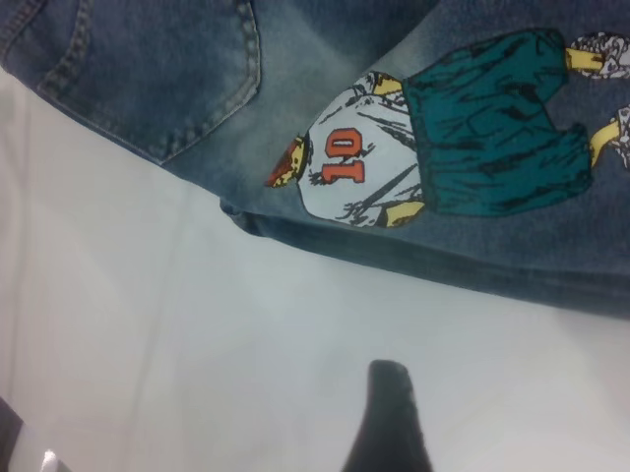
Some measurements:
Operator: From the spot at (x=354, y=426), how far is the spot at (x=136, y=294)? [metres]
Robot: 0.168
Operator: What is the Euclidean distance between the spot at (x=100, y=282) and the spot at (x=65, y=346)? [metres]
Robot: 0.061
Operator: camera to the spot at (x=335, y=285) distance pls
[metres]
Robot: 0.307
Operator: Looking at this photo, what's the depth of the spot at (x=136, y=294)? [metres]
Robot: 0.386
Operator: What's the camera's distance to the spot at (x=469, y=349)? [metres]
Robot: 0.275
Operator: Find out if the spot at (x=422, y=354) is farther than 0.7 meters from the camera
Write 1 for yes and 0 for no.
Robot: 0
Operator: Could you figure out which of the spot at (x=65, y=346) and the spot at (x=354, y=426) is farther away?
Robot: spot at (x=65, y=346)
